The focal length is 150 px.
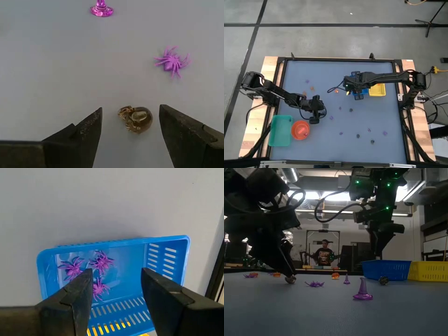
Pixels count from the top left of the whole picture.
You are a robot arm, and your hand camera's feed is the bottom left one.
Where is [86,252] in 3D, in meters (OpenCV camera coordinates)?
(-0.030, 0.000, 0.180)

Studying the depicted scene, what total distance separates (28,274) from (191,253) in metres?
0.243

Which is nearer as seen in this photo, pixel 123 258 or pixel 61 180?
pixel 61 180

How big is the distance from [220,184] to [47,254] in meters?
0.272

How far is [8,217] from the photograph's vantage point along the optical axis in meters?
0.139

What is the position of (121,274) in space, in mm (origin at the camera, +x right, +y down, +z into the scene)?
(12, 31, 210)

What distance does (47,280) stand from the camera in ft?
0.402

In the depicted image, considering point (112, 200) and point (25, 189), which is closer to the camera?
point (25, 189)

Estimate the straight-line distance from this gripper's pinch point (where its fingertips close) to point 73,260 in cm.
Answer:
8.2

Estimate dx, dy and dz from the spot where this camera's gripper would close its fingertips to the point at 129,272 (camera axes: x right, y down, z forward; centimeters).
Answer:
(2.2, 1.0, 10.5)

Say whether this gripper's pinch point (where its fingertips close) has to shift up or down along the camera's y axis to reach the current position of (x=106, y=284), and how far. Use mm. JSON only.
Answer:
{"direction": "down", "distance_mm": 25}

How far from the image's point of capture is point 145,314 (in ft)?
0.657

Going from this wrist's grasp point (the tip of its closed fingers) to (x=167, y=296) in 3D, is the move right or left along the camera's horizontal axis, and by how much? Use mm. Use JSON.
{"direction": "right", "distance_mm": 23}

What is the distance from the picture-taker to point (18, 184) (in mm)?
136

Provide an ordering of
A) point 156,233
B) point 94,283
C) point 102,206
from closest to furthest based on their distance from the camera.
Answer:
point 102,206 < point 94,283 < point 156,233

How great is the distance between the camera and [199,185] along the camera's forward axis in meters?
0.225

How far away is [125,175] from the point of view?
17.5 centimetres

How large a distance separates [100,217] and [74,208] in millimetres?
32

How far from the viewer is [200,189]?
0.747ft

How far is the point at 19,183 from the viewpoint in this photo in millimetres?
136

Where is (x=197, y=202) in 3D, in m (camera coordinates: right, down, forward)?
(0.127, -0.074, 0.232)

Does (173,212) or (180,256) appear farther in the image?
(173,212)

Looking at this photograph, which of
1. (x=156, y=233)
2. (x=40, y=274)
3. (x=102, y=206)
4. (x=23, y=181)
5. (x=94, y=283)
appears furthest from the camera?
(x=156, y=233)

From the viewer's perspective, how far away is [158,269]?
0.205 meters

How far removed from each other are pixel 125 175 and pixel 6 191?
0.412 feet

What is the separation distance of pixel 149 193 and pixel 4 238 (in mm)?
173

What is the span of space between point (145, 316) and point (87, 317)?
134 millimetres
